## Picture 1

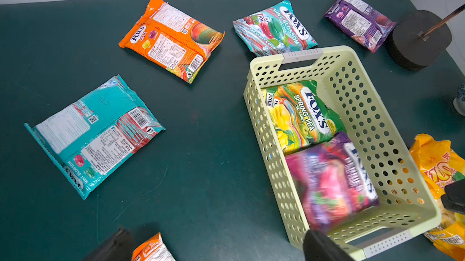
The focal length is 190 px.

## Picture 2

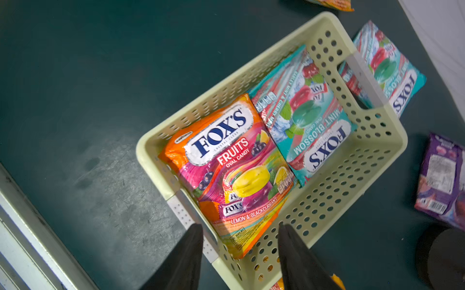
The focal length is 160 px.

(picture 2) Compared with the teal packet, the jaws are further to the left in the image.
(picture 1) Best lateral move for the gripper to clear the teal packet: right.
